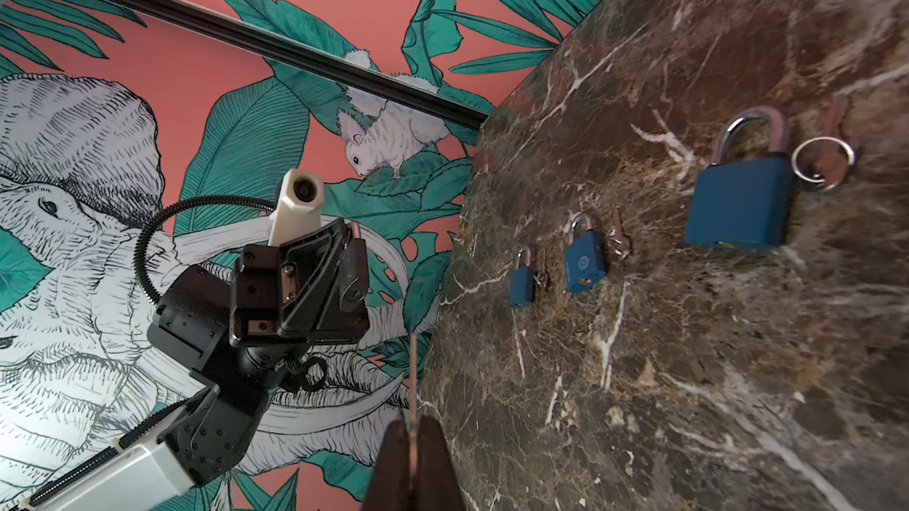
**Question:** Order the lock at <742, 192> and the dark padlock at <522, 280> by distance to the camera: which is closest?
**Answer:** lock

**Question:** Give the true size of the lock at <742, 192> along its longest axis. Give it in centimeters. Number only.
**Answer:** 7.1

